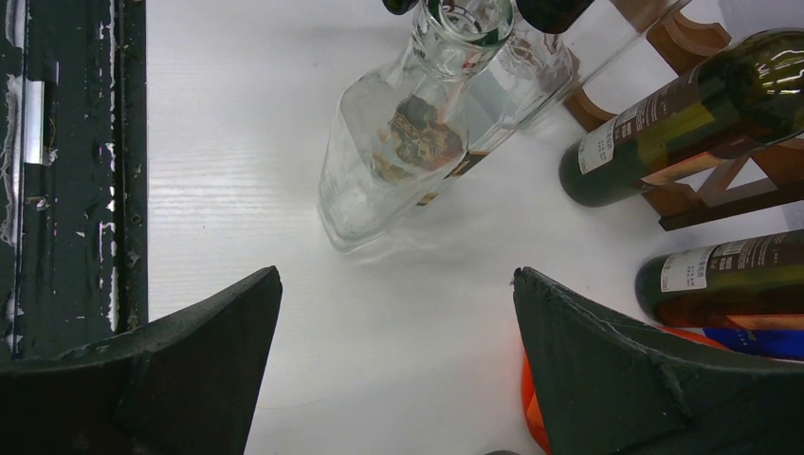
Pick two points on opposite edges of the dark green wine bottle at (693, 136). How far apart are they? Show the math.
Physical size ≈ 7.0 cm
Opposite edges: (673, 81), (705, 168)
Size in the image = √((705 - 673)² + (168 - 81)²) = 93 px
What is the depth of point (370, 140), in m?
0.182
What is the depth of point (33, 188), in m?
0.305
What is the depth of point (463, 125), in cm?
18.8
